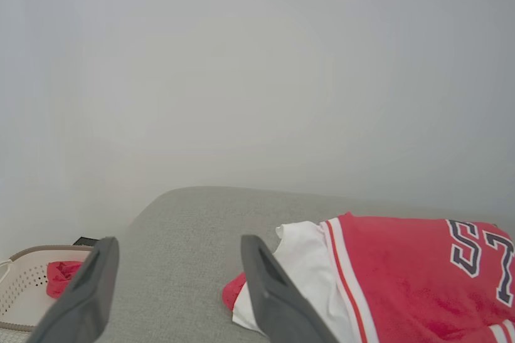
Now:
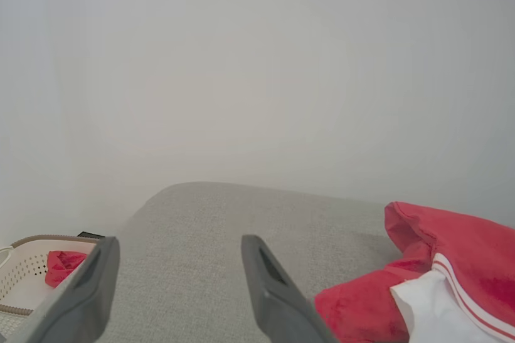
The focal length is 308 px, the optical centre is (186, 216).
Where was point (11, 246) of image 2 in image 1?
[10, 260]
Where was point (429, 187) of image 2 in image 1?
[428, 179]
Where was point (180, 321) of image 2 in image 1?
out of view
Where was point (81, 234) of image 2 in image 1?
[80, 240]
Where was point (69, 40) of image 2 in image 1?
[55, 46]
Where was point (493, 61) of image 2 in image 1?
[490, 49]
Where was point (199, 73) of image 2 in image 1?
[190, 74]
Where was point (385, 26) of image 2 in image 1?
[378, 18]
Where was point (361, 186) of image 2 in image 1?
[359, 181]
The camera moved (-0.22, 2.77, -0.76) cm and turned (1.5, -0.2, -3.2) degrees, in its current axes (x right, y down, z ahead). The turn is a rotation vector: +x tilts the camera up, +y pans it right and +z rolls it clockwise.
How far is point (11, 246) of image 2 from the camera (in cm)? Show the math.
Match in image 1: (10, 260)
Lens distortion: small
Without the rotation = (10, 260) rotated by (-1.5, 0.2, 3.2) degrees = (8, 258)
Disparity in y = 258 − 246 = 12 px
Pixels from centre = 258 − 216 = 42 px
Depth = (focal length × move down − pixels from centre × move ahead) ÷ disparity = (308 × 2.77 − 42 × (-0.76)) ÷ 12 = (853.16 − (-31.92)) ÷ 12 = 885.08 ÷ 12 = 73.8 cm
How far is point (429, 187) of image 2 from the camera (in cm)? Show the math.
Match in image 1: (428, 179)
Lens distortion: too large to triangulate
Depth by eye ≈ 60.8 cm
